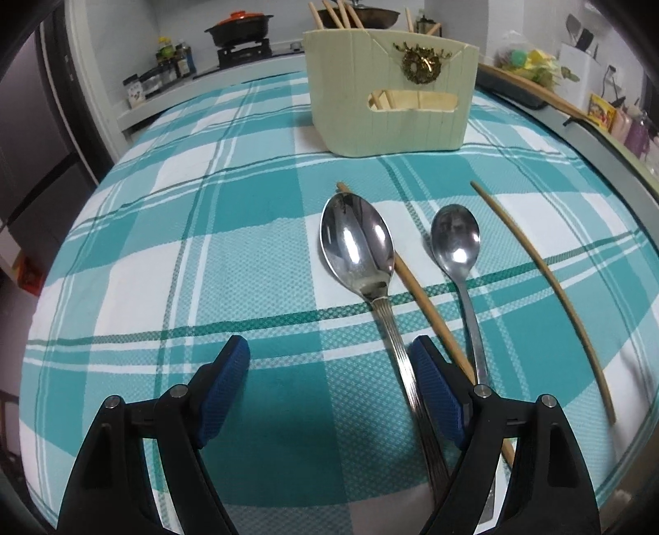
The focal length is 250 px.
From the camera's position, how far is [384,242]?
136 mm

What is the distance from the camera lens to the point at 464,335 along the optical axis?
0.381 feet

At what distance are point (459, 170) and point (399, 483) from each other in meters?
0.245

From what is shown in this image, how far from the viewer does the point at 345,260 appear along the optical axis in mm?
133

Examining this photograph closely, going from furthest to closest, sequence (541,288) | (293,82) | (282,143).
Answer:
(293,82)
(282,143)
(541,288)

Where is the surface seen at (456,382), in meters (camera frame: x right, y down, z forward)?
(0.046, 0.039, 0.076)

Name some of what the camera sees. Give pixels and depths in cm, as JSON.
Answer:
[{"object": "small spoon", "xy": [455, 239], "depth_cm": 13.3}, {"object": "wooden chopstick", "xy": [428, 308], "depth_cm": 12.4}, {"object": "large spoon", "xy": [356, 247], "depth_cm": 13.3}]

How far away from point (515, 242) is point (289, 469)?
200mm

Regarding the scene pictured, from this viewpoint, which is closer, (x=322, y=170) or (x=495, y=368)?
(x=495, y=368)

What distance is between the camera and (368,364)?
11.4cm

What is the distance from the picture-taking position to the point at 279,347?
0.122 metres

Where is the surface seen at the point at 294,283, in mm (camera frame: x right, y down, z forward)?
(-19, 6, 143)

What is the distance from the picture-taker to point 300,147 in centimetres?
24.1

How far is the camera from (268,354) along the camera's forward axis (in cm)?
12.0

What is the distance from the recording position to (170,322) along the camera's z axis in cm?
13.3

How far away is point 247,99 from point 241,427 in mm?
520

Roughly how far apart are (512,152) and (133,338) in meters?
0.427

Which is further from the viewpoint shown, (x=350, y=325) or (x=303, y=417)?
(x=350, y=325)
